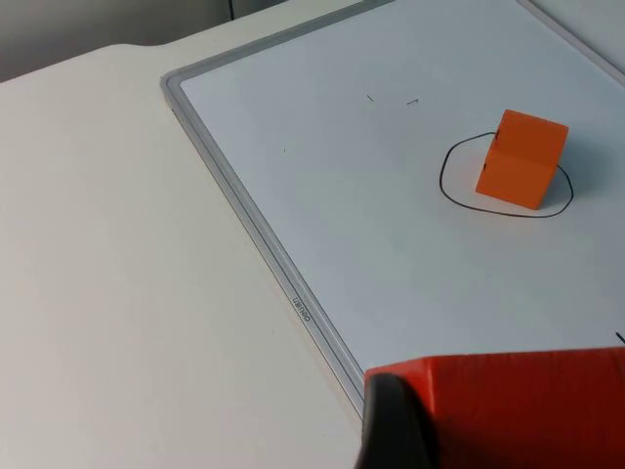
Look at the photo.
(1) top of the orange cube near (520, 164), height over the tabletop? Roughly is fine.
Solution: It reaches 6 cm.
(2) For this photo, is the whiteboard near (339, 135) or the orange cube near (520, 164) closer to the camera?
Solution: The nearer one is the orange cube.
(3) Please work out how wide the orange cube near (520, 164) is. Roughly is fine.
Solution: My estimate is 5 cm.
